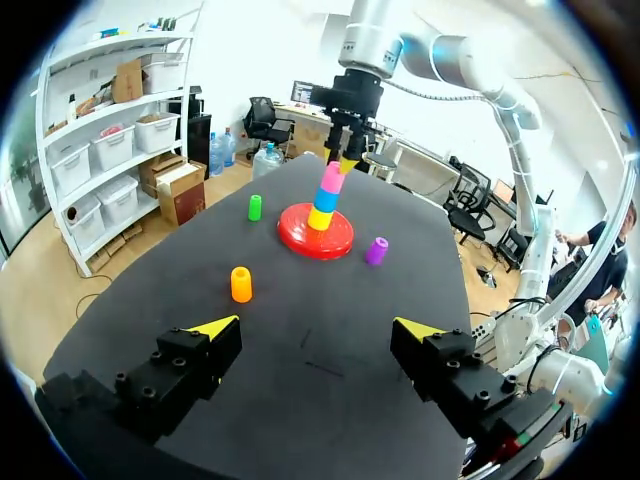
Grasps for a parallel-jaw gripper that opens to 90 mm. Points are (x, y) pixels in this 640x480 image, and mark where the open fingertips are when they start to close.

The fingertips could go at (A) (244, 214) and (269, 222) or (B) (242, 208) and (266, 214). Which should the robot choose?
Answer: B

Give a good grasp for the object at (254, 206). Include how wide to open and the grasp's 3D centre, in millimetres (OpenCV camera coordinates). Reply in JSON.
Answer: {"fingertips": [[242, 211], [267, 208]], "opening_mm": 60, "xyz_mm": [-157, -76, 451]}

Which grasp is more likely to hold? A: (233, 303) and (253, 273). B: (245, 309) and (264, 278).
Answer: A

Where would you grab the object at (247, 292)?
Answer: [[225, 288], [257, 286]]

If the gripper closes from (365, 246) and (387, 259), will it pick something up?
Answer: Yes

